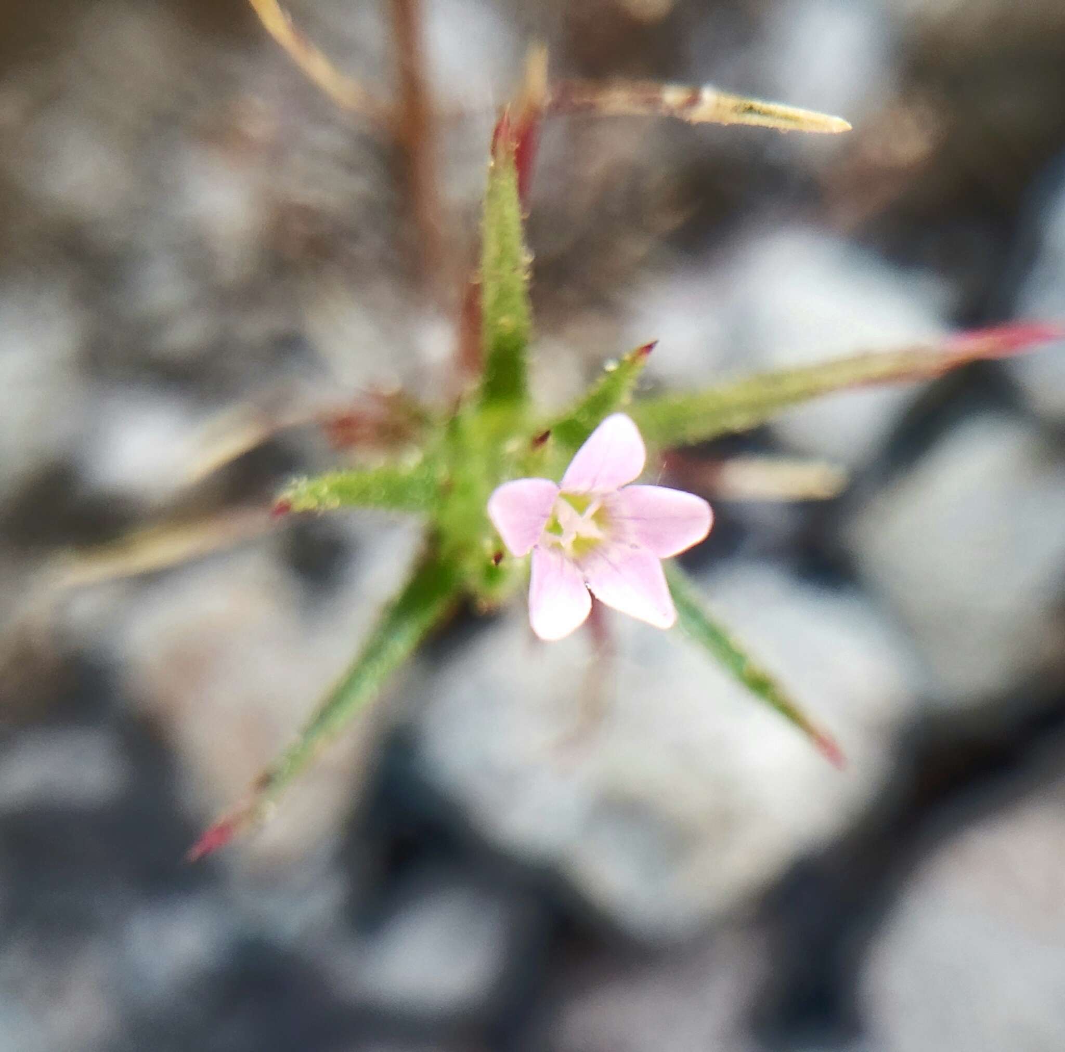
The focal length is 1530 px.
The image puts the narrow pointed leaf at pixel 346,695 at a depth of 47 mm.
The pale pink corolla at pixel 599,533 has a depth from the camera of 45 mm.
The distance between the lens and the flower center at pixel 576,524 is 45 mm.
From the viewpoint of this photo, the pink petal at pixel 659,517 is 44 mm away.
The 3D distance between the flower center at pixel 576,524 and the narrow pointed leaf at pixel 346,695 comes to 9 mm.
